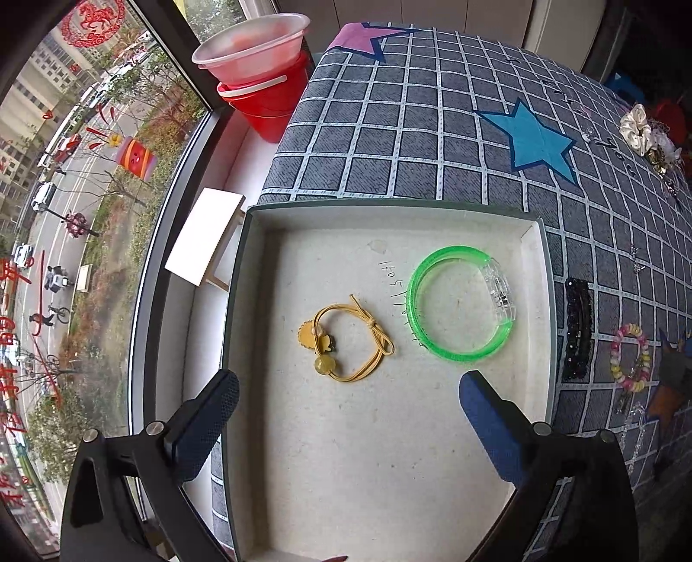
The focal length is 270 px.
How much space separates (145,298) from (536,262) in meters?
0.940

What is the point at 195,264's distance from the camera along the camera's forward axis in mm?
652

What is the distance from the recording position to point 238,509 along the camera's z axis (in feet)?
0.459

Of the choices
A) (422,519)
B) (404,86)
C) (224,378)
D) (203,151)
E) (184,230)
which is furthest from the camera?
(203,151)

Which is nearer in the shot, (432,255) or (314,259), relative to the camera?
(432,255)

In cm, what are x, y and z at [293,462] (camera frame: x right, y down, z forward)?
(-4.1, 12.4, 16.7)

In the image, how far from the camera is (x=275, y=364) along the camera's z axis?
184 mm

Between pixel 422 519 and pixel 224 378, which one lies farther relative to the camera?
pixel 422 519

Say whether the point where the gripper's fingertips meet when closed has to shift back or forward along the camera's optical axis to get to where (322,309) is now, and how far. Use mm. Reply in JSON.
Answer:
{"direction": "forward", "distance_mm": 47}

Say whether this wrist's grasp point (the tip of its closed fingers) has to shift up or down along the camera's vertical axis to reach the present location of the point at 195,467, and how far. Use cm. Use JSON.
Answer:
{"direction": "down", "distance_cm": 2.1}

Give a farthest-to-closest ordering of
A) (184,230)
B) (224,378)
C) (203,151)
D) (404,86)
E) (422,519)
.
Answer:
(203,151) → (184,230) → (404,86) → (422,519) → (224,378)

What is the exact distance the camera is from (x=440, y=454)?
154 millimetres

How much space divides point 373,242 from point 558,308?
0.159 metres

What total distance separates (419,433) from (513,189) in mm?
213

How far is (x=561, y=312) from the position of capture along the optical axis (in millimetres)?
164

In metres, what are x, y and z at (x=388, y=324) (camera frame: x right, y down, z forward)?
(0.027, 0.019, 0.178)

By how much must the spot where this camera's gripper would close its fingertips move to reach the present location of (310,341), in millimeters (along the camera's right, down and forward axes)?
(-26, -4, 45)

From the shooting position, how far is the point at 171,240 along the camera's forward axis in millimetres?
721

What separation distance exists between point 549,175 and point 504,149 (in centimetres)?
5.3

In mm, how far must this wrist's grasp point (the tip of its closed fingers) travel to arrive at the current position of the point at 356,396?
53

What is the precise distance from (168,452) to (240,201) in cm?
74.0

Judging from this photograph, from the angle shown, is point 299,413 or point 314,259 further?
point 314,259

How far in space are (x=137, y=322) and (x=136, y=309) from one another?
0.043m

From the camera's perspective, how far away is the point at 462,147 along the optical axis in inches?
8.07

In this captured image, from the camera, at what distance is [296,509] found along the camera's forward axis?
15.8cm

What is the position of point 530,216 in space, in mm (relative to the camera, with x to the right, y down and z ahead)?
(129, -56, 152)

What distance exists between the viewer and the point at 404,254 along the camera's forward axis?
7.37 inches
